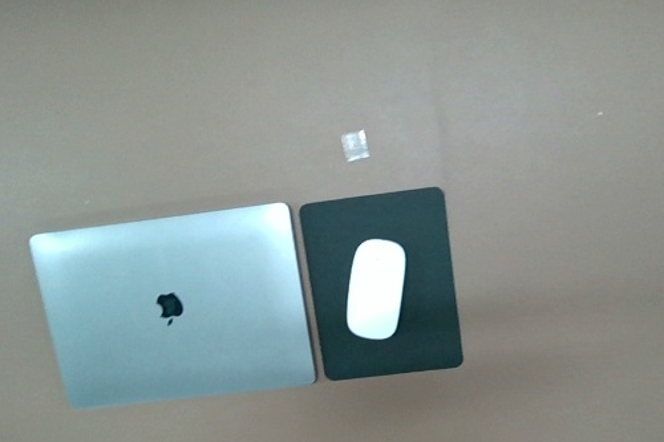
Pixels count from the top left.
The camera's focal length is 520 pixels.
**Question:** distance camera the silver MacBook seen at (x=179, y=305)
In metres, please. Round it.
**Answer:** 0.59 m

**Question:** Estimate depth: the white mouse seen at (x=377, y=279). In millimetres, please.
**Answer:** 579 mm

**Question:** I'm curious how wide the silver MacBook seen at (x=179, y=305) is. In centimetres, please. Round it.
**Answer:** 21 cm

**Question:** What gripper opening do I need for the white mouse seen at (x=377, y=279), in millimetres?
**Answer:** 59 mm

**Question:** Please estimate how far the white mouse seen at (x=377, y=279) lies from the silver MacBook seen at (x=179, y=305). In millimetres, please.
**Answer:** 231 mm

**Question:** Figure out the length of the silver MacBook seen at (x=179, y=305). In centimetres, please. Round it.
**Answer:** 31 cm

